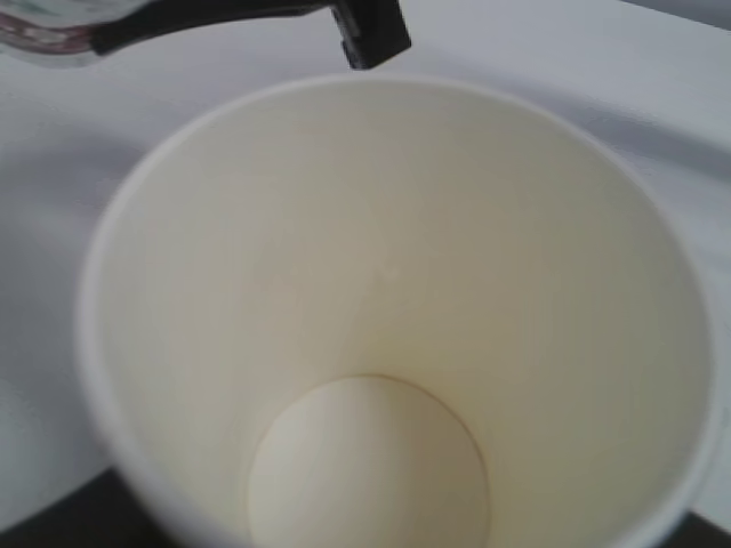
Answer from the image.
- I'd like the distance from the camera to the spot at pixel (50, 378). In cm, please. No need to be exact. Spell it out.
- Twenty-one centimetres.
- Of the spot at pixel (57, 362) and the spot at pixel (698, 187), which is a longer way from the camera?
- The spot at pixel (698, 187).
- Please report the distance between the lens and the spot at pixel (57, 279). In cm, please. No need to be exact. Spell it out.
- Twenty-five centimetres.
- Distance of the spot at pixel (585, 67) from the lens, in cm? No need to be exact. Spell it out.
- Forty-seven centimetres.
- Order the spot at pixel (716, 51) and the spot at pixel (647, 88) by distance to the camera: which is closest?
- The spot at pixel (647, 88).
- how far apart the spot at pixel (647, 88) and the spot at pixel (57, 279)
In cm, please. No need to be exact. Spell it out.
- Forty-four centimetres.
